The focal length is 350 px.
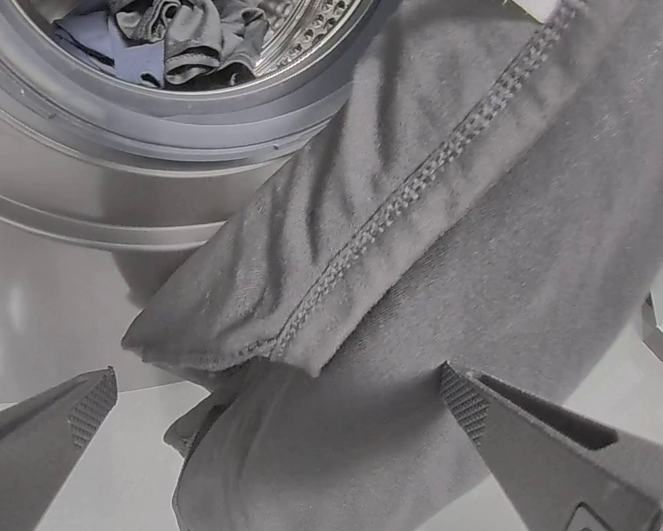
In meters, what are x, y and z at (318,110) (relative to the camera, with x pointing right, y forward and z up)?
(-0.007, 0.225, 0.106)

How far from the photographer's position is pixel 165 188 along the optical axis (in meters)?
0.196

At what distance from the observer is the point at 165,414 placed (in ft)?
1.173

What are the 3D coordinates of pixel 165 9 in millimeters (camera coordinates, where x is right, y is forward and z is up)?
(-138, 225, 216)

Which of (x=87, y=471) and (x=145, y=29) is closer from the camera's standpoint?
(x=145, y=29)

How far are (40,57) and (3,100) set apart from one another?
0.091 ft

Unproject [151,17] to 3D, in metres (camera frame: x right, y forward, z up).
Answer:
(-0.148, 0.221, 0.206)

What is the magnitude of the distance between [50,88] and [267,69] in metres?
0.190

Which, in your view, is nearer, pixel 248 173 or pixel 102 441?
pixel 248 173

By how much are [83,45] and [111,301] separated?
255 mm

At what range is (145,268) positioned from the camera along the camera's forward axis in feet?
0.748

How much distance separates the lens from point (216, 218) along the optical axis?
24.1cm

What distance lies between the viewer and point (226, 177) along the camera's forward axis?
218 millimetres

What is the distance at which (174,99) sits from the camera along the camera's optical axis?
0.216 meters

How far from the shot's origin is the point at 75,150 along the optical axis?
0.146m

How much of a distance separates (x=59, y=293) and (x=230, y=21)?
0.911ft

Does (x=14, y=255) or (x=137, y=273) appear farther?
(x=137, y=273)

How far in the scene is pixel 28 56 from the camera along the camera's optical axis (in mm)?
106

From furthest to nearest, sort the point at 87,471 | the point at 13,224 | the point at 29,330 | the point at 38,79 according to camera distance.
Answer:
1. the point at 87,471
2. the point at 29,330
3. the point at 13,224
4. the point at 38,79

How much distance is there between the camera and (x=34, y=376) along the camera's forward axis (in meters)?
0.246

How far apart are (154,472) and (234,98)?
0.363 metres

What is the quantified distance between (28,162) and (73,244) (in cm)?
6.1

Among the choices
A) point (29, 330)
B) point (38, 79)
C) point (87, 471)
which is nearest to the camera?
point (38, 79)
